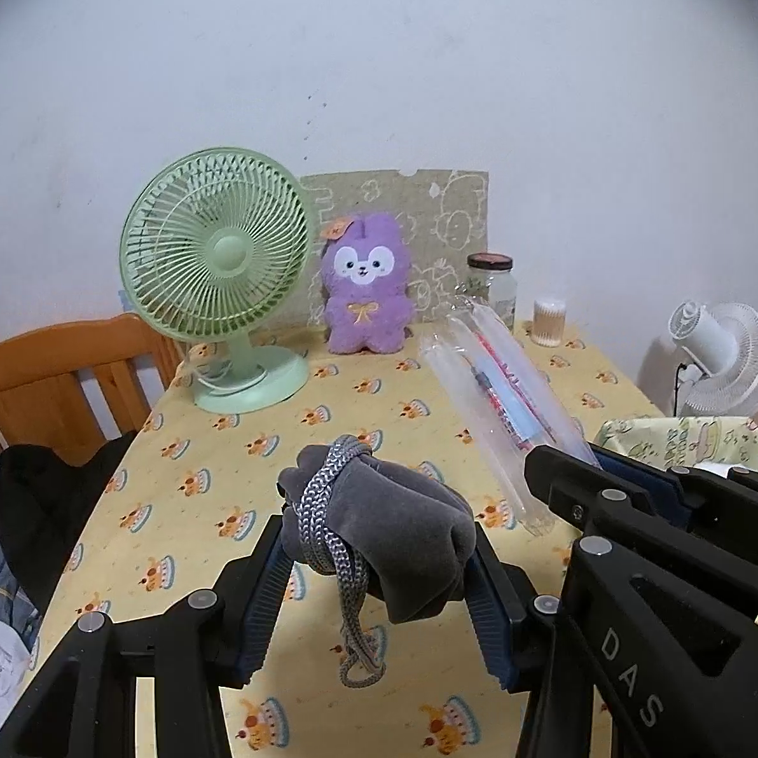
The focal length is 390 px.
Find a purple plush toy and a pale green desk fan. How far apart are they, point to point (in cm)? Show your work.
Purple plush toy: pixel (365, 268), depth ≈ 55.6 cm
Pale green desk fan: pixel (217, 236), depth ≈ 33.3 cm
Offset in the image plane ≈ 15.2 cm
Depth offset = 55.6 − 33.3 = 22.3 cm
Straight-line distance = √(offset in the image plane² + depth offset²) = √(15.2² + 22.3²) = 27.0 cm
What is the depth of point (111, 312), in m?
0.62
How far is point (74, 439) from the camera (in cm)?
75.1
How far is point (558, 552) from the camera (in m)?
0.29
